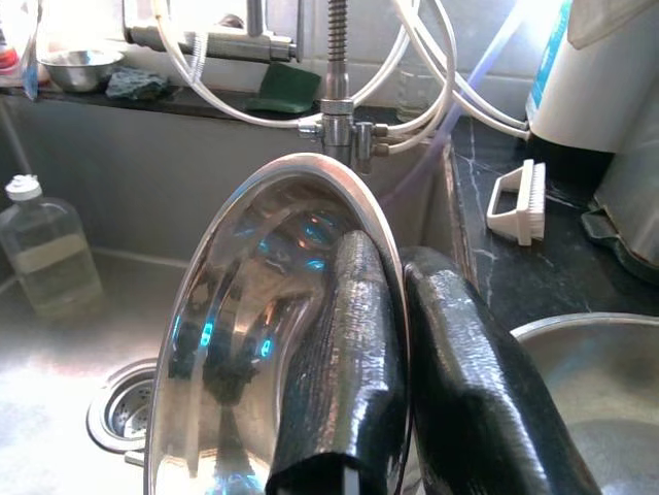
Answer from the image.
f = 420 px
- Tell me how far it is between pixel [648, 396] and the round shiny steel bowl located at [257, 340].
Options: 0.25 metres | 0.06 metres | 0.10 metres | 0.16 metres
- 0.16 metres
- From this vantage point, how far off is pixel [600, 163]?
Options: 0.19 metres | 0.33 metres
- 0.33 metres
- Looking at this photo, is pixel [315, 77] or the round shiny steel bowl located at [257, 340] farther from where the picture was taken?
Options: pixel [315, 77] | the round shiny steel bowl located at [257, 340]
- pixel [315, 77]
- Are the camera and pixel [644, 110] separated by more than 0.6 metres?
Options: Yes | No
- No
